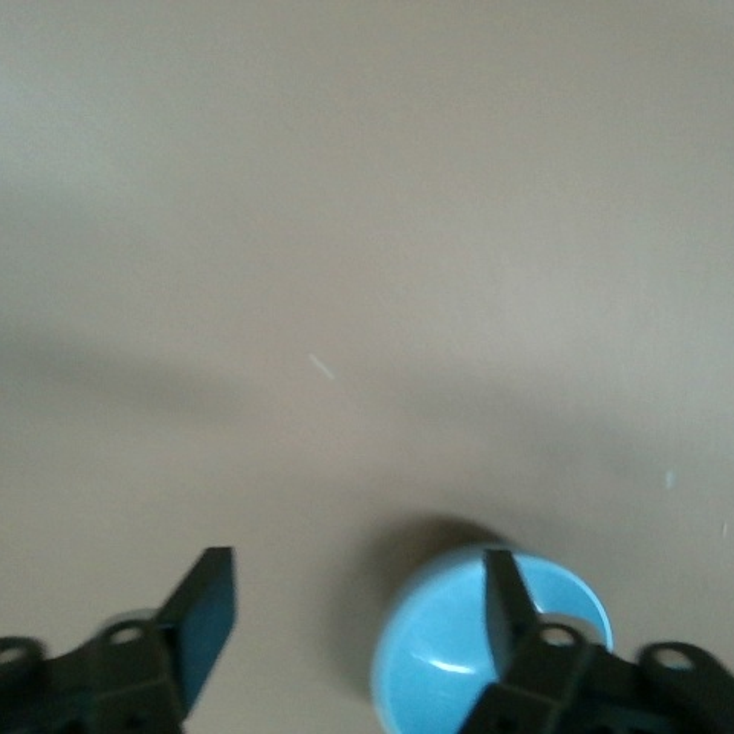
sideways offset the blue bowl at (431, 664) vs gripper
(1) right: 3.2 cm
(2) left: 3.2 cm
(1)

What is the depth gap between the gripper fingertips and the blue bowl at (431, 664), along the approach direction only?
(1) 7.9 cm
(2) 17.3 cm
(2)

